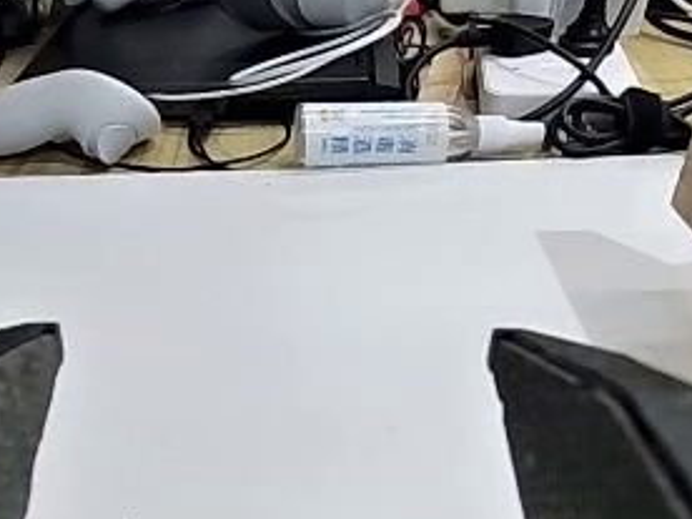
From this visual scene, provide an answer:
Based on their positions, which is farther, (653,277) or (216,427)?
(653,277)

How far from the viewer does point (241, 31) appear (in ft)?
1.842

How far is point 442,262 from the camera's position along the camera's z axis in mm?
366

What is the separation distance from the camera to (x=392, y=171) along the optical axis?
43.6 centimetres

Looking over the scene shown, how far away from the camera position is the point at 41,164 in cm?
46.6

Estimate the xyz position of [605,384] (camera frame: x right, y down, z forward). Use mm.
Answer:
(24, 12, 73)

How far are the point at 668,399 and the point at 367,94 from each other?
17.35 inches

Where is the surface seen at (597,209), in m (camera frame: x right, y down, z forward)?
(0.127, -0.025, 0.403)

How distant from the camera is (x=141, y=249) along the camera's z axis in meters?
0.376

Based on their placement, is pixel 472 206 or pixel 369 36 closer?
pixel 472 206

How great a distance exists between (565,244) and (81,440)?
0.241 m

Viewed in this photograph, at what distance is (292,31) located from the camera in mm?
541

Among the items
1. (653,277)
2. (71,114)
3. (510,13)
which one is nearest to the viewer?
(653,277)

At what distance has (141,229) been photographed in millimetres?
391

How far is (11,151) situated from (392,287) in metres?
0.265

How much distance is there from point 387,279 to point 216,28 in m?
0.304

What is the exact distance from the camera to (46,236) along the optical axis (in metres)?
0.385

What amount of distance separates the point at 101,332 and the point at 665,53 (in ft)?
1.526

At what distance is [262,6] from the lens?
0.523 meters

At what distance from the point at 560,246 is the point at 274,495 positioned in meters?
0.196

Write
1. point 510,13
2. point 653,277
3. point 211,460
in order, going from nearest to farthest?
point 211,460 → point 653,277 → point 510,13

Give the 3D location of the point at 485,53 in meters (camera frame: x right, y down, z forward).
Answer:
(0.090, -0.135, 0.527)

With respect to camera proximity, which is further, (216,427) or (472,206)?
(472,206)
